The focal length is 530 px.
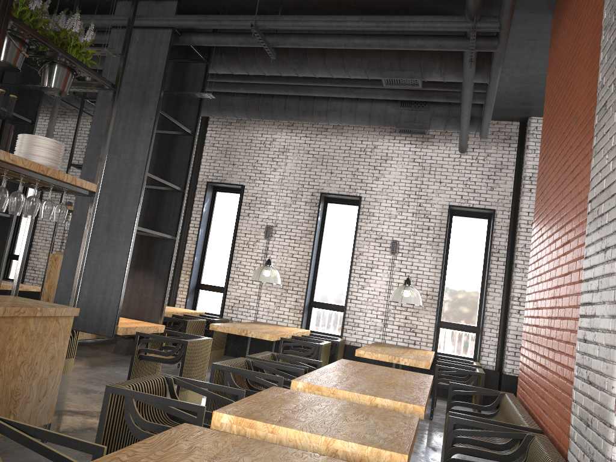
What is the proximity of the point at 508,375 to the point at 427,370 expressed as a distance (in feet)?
4.36

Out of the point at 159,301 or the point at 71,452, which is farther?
the point at 159,301

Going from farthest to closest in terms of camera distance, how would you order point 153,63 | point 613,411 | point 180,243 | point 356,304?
point 180,243 → point 356,304 → point 153,63 → point 613,411

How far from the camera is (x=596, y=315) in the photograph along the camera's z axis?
2.78 meters

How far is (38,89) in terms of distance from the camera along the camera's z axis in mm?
7338

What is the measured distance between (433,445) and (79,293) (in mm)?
4238

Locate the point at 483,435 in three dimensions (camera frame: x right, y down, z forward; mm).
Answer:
(1202, 1475, 3656)

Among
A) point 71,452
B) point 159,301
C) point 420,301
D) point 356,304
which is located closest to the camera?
point 71,452

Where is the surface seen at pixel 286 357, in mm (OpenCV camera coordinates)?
(-238, 1492, 5786)

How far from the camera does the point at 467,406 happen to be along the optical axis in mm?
5486

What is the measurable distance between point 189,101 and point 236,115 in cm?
229

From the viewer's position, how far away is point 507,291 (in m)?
9.14

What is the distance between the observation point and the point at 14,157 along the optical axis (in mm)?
3517

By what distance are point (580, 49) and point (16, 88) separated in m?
7.02

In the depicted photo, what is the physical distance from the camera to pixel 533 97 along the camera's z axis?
8489 millimetres

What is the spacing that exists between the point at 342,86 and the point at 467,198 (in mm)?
3209

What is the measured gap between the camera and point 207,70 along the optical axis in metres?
7.13

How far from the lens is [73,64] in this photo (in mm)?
4036

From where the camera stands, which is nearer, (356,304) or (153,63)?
(153,63)

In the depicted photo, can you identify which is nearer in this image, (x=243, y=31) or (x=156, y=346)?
(x=243, y=31)

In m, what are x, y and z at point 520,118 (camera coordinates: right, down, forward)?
(3.76, -1.79, 9.44)

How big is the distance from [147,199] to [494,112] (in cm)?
605

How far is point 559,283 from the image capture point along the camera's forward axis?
4.03 metres
